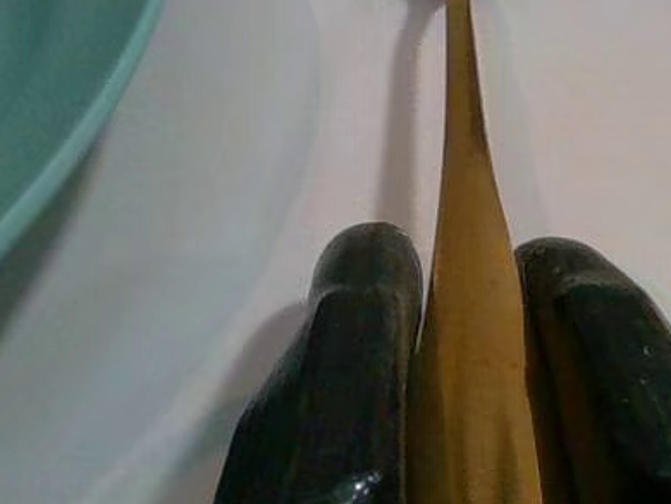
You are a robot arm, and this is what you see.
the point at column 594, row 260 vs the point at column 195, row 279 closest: The point at column 594, row 260.
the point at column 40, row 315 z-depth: 116 millimeters.
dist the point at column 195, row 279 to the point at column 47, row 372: 25 millimeters.
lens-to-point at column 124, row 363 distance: 110 millimeters.
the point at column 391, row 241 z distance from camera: 97 millimeters.
